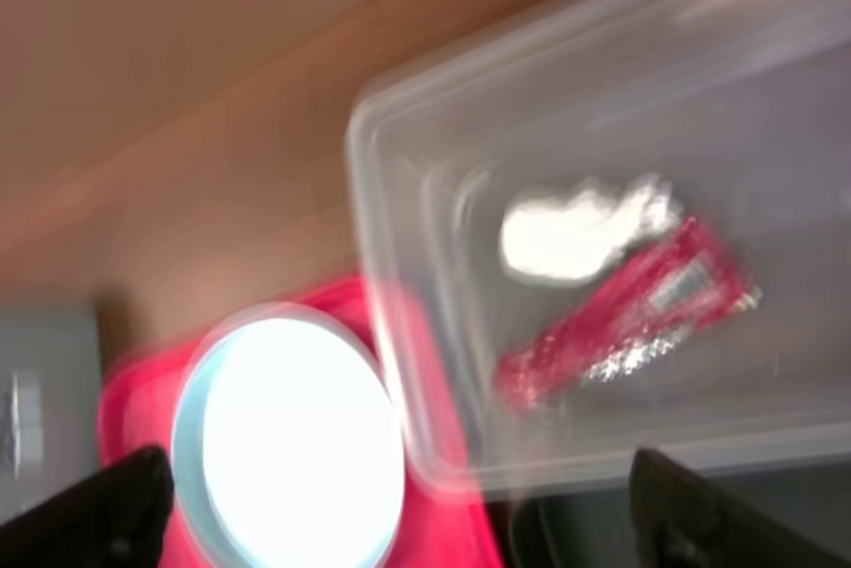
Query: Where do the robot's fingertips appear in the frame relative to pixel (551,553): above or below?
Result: Above
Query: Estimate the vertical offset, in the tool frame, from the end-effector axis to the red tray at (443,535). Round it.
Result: 8 inches down
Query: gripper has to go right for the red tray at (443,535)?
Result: Yes
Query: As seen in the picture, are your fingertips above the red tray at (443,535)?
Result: Yes
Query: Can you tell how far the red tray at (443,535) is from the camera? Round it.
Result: 12 inches
